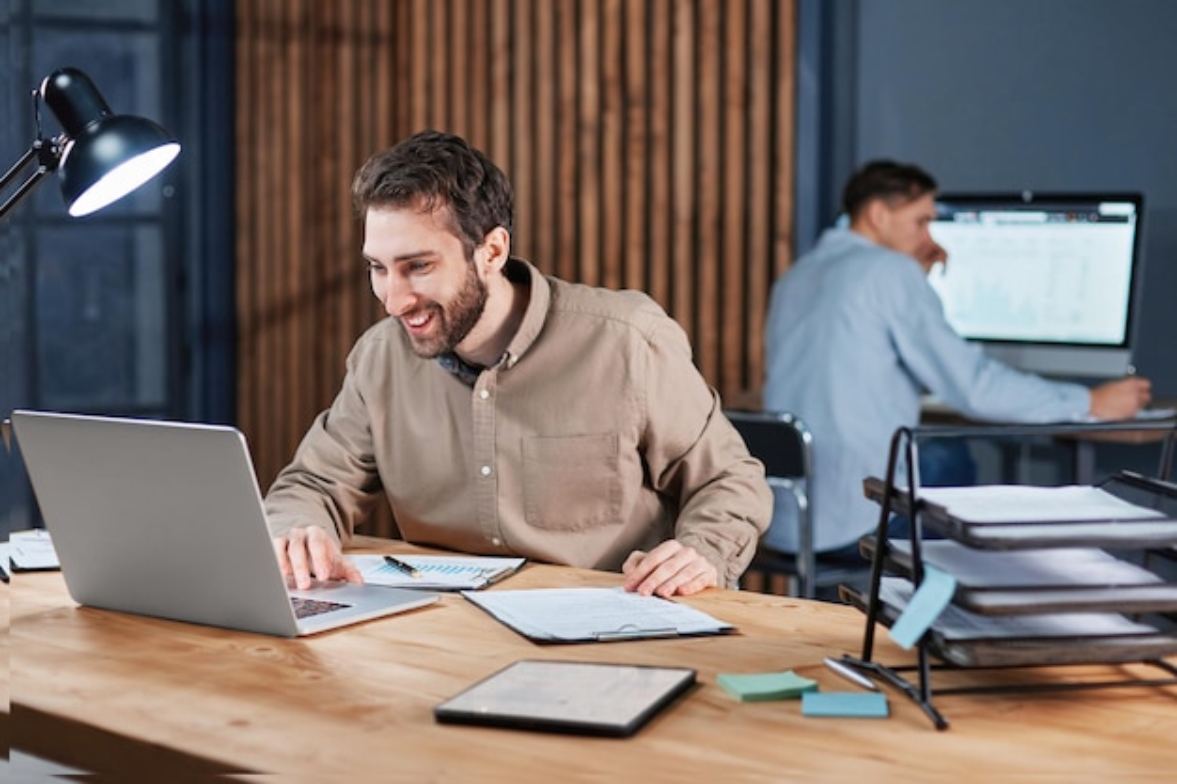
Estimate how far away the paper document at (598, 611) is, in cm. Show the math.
Edge pixels: (463, 594), (733, 629)
Actual size across the view: about 32.2 cm
Apparent size = sqrt((733 - 463)^2 + (629 - 594)^2) = 272 px
Focal length: about 1690 px
Depth = focal length * actual size / apparent size = 1690 * 32.2 / 272 = 200.1 cm
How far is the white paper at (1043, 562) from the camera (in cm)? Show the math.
Edge pixels: (892, 560), (1158, 575)
Actual size across the view: about 27.0 cm
Apparent size = sqrt((1158 - 892)^2 + (575 - 560)^2) = 266 px
Depth = focal length * actual size / apparent size = 1690 * 27.0 / 266 = 171.5 cm
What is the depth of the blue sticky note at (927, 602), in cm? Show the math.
Edge pixels: (944, 571), (902, 648)
Actual size across the view: about 8.4 cm
Apparent size = sqrt((944 - 902)^2 + (648 - 571)^2) = 88 px
Depth = focal length * actual size / apparent size = 1690 * 8.4 / 88 = 161.3 cm
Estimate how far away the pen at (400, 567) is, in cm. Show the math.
Edge pixels: (383, 556), (420, 575)
Actual size across the view: about 5.7 cm
Apparent size = sqrt((420 - 383)^2 + (575 - 556)^2) = 42 px
Depth = focal length * actual size / apparent size = 1690 * 5.7 / 42 = 229.4 cm
